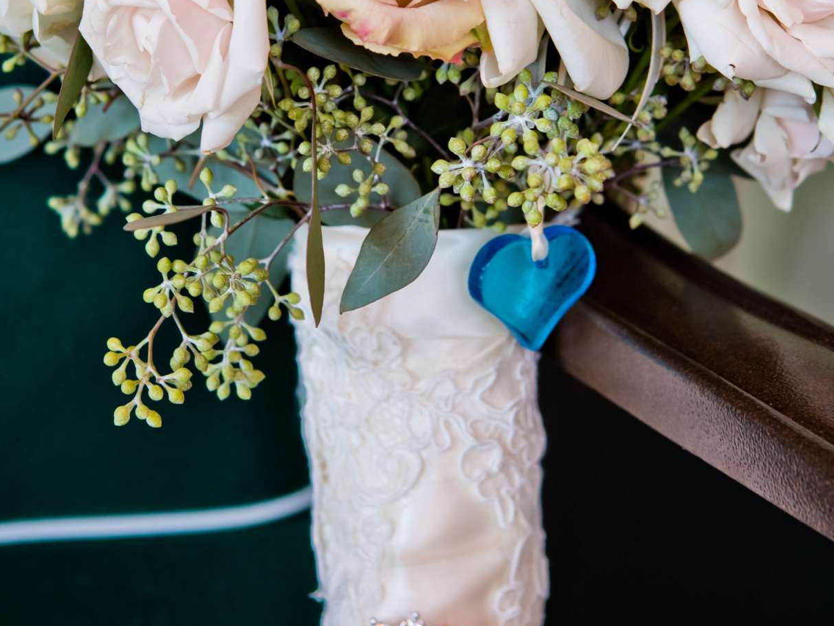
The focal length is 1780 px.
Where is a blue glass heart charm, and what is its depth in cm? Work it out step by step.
Pixel: (532, 281)
Endpoints: (482, 306), (593, 251)
Apparent size = √((593 − 482)² + (306 − 251)²) = 124 px
Actual size ≈ 3.1 cm
Depth = focal length × actual size ÷ apparent size = 1780 × 3.1 ÷ 124 = 44.5 cm
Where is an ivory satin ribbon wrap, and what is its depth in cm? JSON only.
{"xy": [428, 514], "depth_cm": 46.4}
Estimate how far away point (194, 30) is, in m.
0.380
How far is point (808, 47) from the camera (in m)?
0.387
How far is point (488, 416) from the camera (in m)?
0.467
